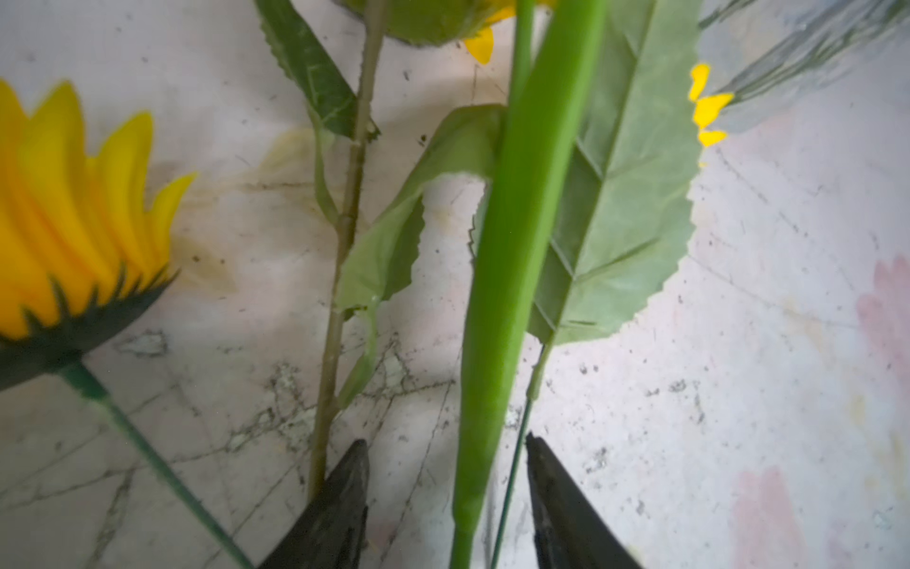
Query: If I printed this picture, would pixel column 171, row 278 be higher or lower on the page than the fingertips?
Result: Pixel column 171, row 278 is higher in the picture.
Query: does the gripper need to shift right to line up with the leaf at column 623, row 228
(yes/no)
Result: Yes.
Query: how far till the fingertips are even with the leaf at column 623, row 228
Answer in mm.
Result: 28 mm in the pointing direction.
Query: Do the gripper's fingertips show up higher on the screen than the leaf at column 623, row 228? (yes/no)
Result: No.
